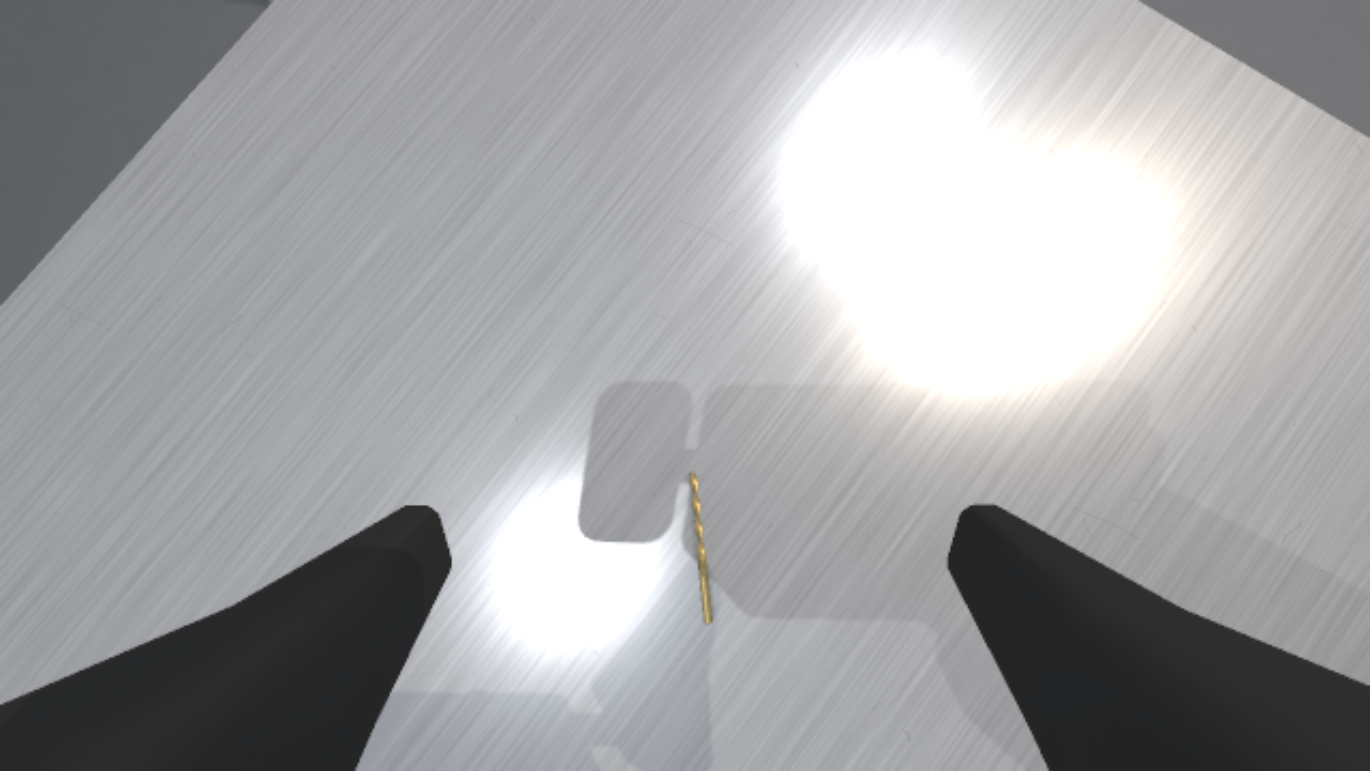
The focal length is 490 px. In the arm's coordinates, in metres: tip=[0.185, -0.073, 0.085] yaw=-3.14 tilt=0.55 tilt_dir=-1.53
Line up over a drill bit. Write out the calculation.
Drill bit: at (701, 553)
Going straight down, the gripper lands at: (701, 491)
Gap right in the image ≈ 0.000 m
Gap up in the image ≈ -0.022 m
Image right, in the arm's axes = (cos(yaw), sin(yaw)) = (cos(-3.14), sin(-3.14)) = (-1.000, -0.002)
Image up, in the arm's axes = (-sin(yaw), cos(yaw)) = (0.002, -1.000)
Move = gap right × image right + gap up × image up = 0.000 × (-1.000, -0.002) + (-0.022) × (0.002, -1.000) = (0.000, 0.022) m
Target = tip + move = (0.185, -0.073) + (0.000, 0.022) = (0.185, -0.051) m
Distance to move = √(0.000² + 0.022²) = 0.022 m
Already lined up (within 0.02 m)? 0.022 ≥ 0.02, so no
